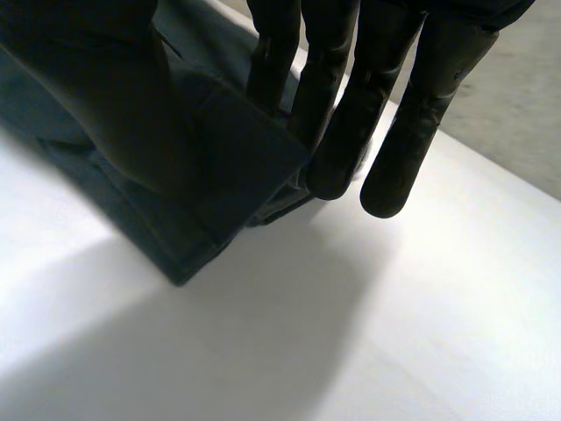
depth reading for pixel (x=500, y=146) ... 0.551 m
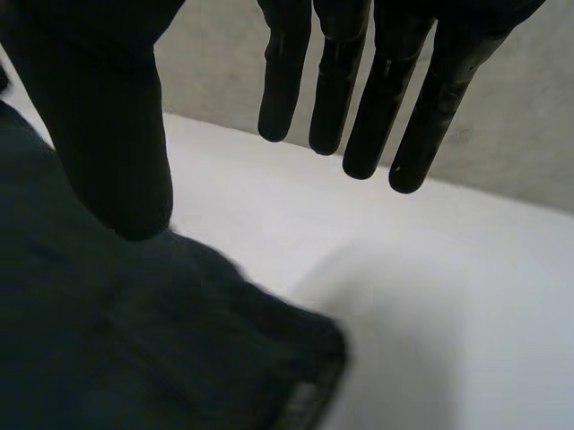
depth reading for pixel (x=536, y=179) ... 0.470 m
